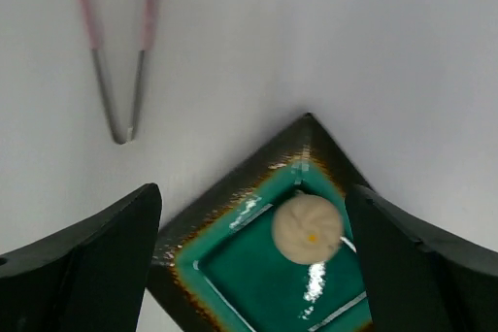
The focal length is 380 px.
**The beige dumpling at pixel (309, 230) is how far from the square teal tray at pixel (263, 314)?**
approx. 10.1 cm

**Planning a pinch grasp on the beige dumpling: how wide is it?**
approx. 5.8 cm

